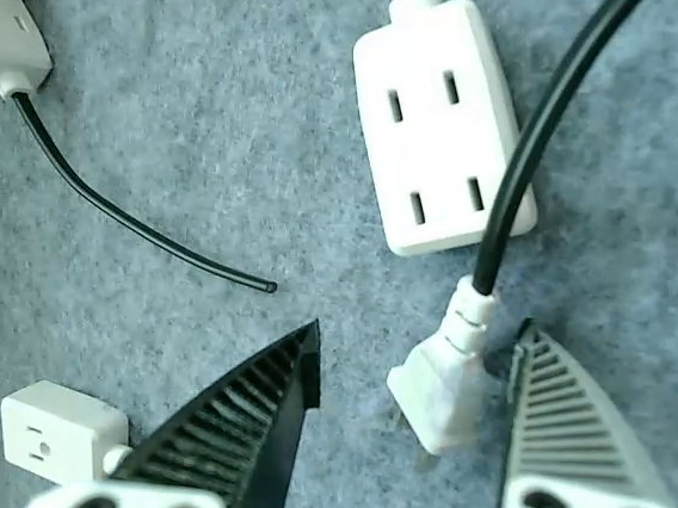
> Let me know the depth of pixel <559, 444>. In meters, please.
0.083
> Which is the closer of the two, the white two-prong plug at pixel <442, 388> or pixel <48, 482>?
white two-prong plug at pixel <442, 388>
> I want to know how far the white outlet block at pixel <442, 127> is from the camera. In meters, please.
0.107
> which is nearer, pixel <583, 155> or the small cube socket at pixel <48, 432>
pixel <583, 155>
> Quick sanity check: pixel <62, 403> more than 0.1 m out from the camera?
Yes.
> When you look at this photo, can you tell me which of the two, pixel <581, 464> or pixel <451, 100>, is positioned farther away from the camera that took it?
pixel <451, 100>
